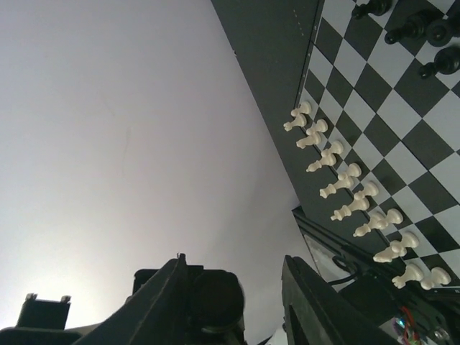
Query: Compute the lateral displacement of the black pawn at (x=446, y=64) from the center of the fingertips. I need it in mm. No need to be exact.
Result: right 123mm
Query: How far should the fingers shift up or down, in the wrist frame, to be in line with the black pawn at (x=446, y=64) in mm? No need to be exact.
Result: up 58mm
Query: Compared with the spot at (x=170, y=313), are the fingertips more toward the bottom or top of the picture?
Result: top
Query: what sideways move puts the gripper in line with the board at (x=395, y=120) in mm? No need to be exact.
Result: right 132mm
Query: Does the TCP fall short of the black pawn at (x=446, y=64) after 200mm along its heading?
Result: nope
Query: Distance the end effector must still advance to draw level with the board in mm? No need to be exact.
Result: ~155mm
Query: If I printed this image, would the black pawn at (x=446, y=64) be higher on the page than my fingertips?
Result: yep
